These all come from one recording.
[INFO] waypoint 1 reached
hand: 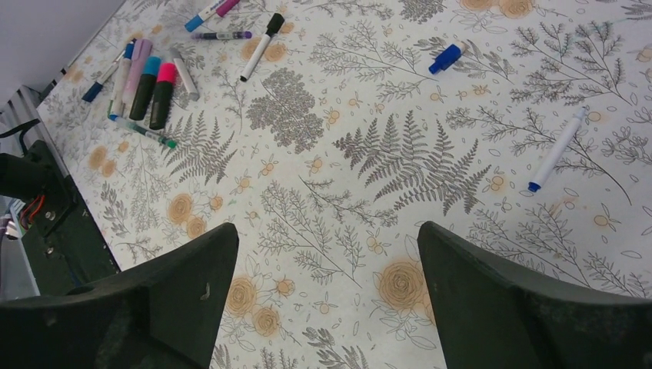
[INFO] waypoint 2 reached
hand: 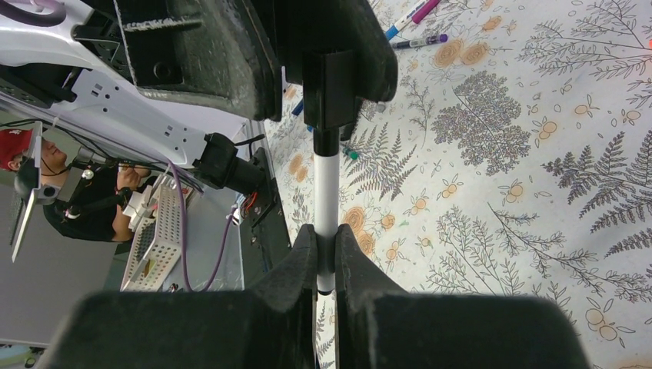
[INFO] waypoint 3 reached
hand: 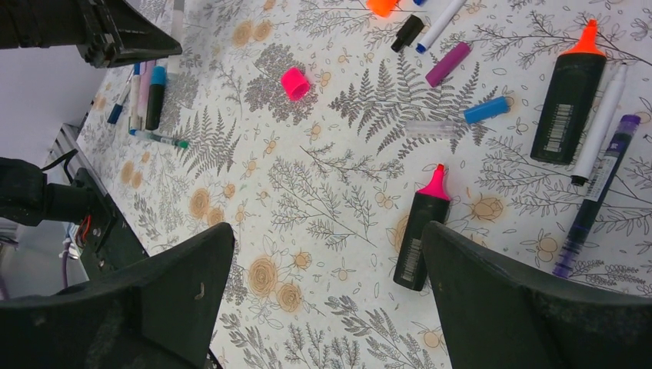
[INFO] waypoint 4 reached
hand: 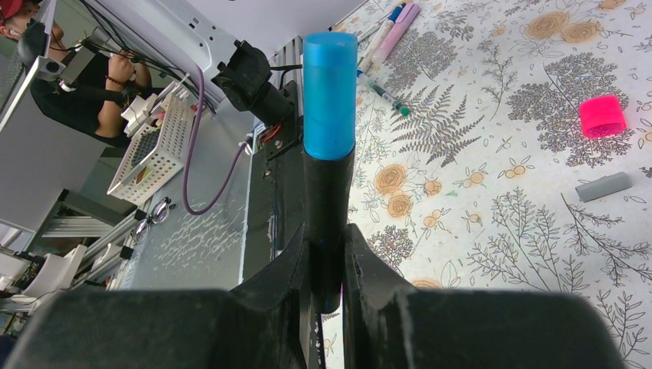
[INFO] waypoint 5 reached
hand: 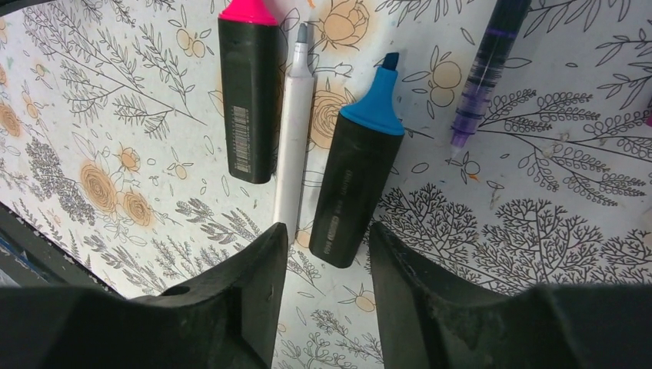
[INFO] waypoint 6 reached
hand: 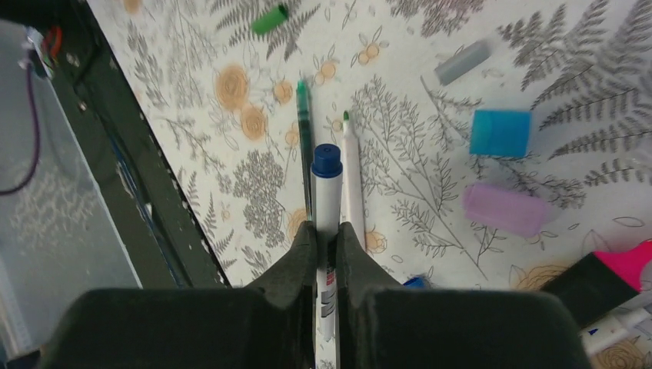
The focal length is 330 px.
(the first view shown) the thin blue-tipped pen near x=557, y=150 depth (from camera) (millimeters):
280
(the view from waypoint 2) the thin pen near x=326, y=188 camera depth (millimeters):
119
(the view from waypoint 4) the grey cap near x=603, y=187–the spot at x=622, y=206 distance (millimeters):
18
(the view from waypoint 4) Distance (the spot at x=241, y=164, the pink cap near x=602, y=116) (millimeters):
539
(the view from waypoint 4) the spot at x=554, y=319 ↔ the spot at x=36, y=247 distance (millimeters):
2691
